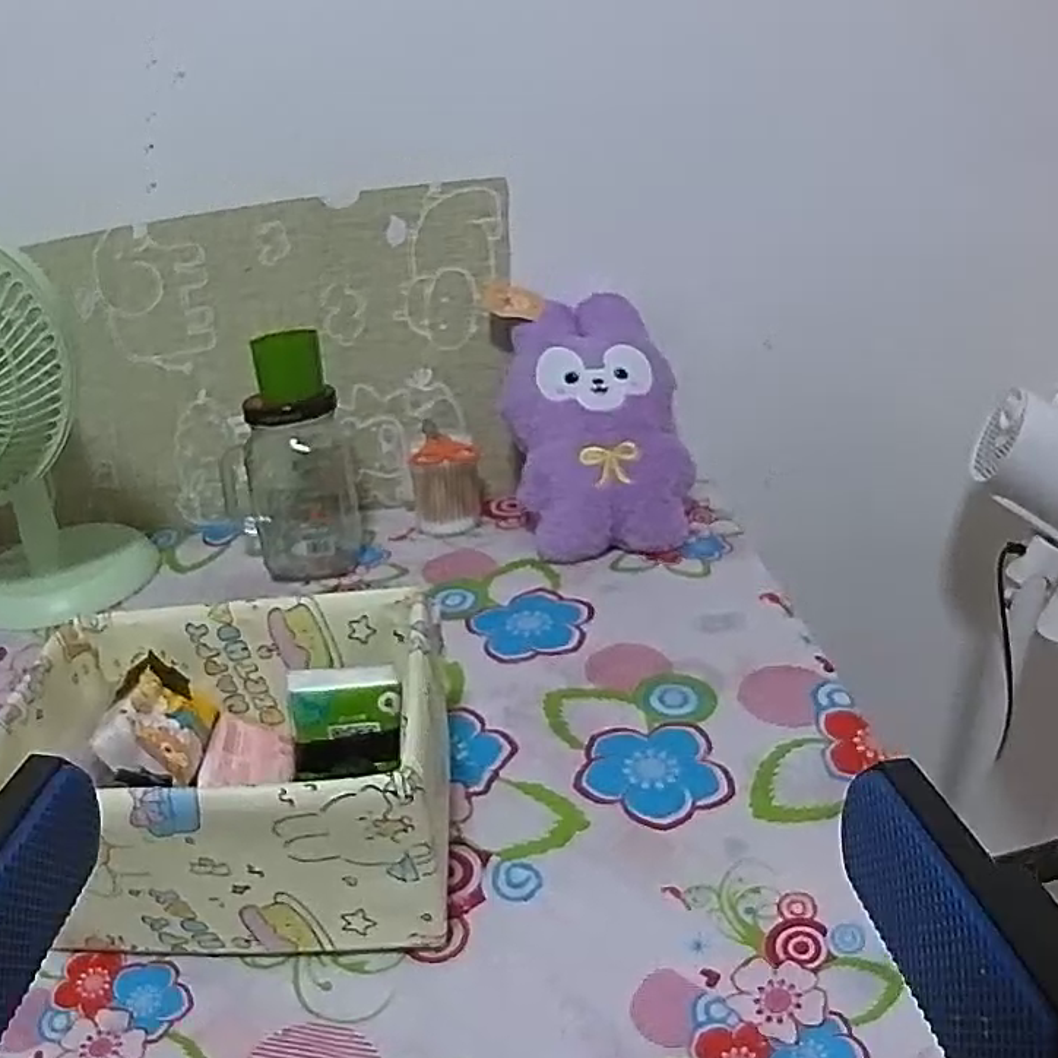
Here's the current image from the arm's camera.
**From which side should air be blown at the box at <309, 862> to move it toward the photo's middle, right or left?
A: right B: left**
B

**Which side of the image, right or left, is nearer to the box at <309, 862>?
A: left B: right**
A

